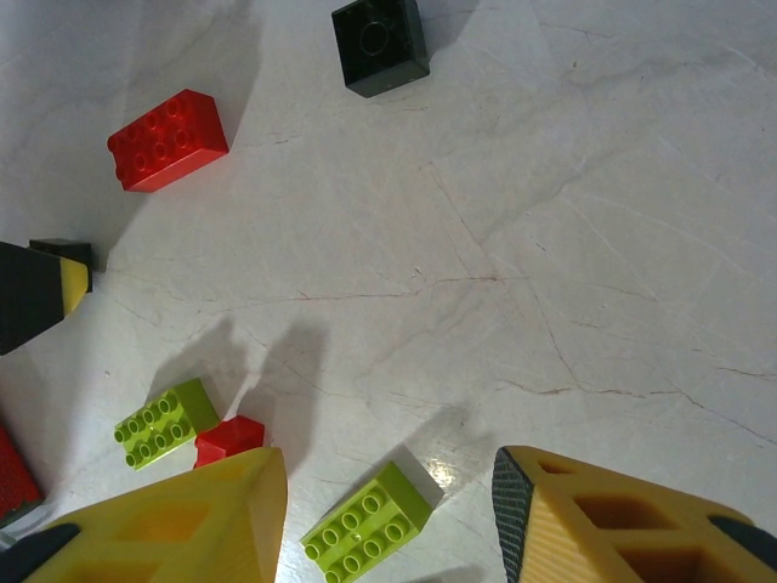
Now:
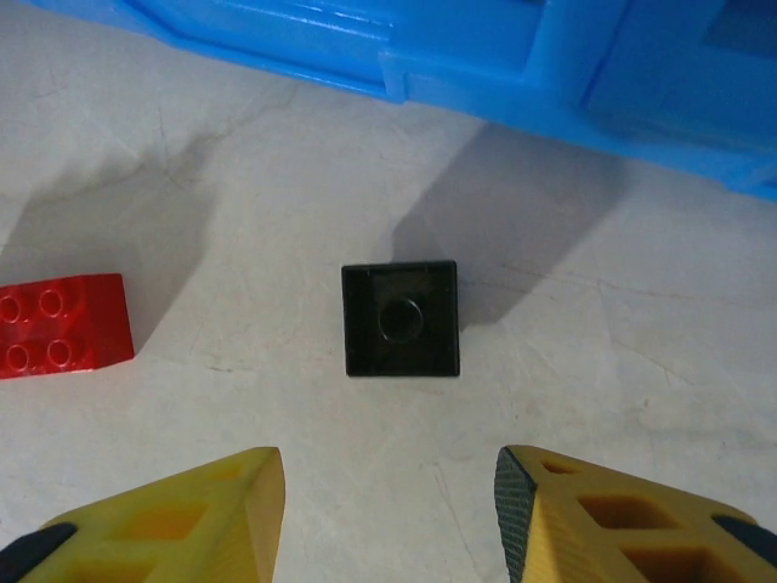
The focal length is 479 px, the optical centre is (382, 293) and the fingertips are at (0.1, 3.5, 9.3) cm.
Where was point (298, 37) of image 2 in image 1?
out of view
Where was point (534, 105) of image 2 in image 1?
out of view
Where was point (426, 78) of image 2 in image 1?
out of view
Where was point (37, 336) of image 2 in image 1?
[168, 135]
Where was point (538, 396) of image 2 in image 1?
[493, 87]
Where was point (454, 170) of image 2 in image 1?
out of view
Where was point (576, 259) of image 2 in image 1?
out of view
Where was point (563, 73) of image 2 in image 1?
out of view
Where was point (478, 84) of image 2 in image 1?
out of view
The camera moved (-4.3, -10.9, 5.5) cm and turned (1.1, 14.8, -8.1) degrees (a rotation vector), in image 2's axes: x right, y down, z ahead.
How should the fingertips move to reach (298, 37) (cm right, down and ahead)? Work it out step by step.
In image 1: out of view, so can't triangulate
Estimated depth ≈ 10.9 cm
Right of the camera = (x - centre x) · depth / focal length = (298 - 382) · 10.9 / 479 = -1.9 cm
Down from the camera = (y - centre y) · depth / focal length = (37 - 293) · 10.9 / 479 = -5.8 cm
Offset = (right, down, depth) - fingertips = (-1.9, -5.8, 10.9) - (0.1, 3.5, 9.3) = (-2.0, -9.3, 1.6) cm
Between the fingers? no
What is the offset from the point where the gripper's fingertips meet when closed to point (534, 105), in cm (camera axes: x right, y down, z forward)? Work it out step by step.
In image 1: out of view, so can't triangulate
Estimated depth ≈ 10.1 cm
Right of the camera = (x - centre x) · depth / focal length = (534 - 382) · 10.1 / 479 = 3.2 cm
Down from the camera = (y - centre y) · depth / focal length = (105 - 293) · 10.1 / 479 = -4.0 cm
Offset = (right, down, depth) - fingertips = (3.2, -4.0, 10.1) - (0.1, 3.5, 9.3) = (3.1, -7.5, 0.8) cm
Between the fingers? no
